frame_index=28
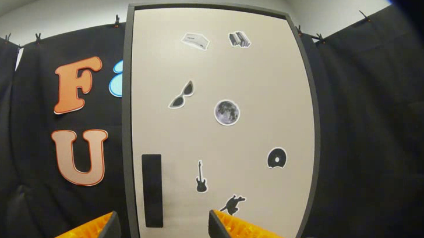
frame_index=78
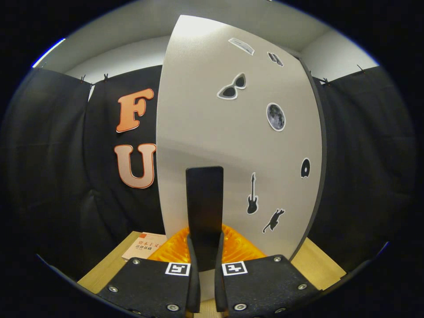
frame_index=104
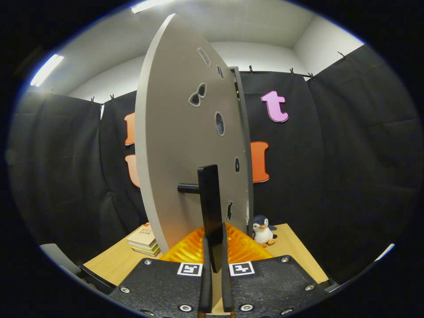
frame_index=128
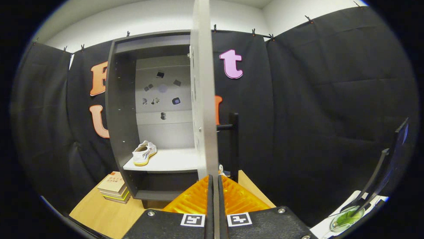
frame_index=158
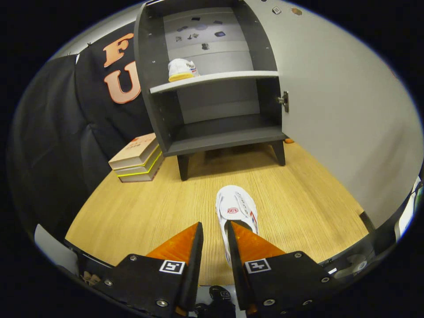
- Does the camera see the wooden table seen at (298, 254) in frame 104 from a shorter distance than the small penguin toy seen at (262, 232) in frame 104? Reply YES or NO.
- YES
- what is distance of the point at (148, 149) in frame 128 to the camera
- 0.58m, roughly.
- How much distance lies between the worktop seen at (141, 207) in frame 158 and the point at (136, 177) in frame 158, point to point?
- Around 0.16m.
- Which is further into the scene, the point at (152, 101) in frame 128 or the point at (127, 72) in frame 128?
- It would be the point at (152, 101) in frame 128.
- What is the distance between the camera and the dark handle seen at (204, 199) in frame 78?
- About 0.13m from the camera.
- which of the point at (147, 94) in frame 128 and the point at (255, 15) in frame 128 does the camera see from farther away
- It's the point at (255, 15) in frame 128.
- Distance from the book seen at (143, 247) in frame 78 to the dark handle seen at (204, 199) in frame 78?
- Just about 0.57m.
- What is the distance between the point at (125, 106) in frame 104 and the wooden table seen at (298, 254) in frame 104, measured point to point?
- Estimated: 1.65m.
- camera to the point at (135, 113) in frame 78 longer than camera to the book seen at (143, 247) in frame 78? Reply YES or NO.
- YES
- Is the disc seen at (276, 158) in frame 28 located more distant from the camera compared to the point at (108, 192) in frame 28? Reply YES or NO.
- NO
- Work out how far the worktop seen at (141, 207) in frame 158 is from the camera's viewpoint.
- 0.36m from the camera.
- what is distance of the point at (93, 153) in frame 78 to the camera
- The depth is 0.76m.
